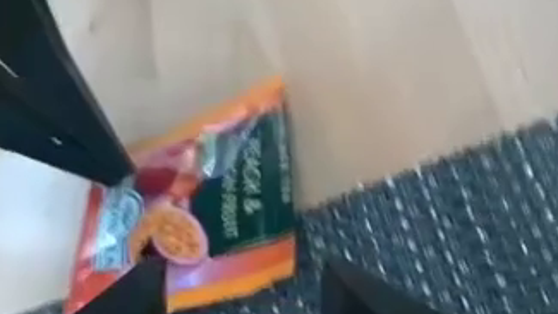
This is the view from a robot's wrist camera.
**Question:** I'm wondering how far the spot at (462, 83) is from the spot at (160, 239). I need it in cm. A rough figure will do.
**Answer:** 9

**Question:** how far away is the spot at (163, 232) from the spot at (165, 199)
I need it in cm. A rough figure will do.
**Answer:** 1

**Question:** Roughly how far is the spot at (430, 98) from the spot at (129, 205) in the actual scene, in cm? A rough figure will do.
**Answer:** 9

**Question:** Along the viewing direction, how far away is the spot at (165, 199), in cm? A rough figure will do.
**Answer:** 16

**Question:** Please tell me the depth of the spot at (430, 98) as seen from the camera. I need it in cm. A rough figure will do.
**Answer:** 14

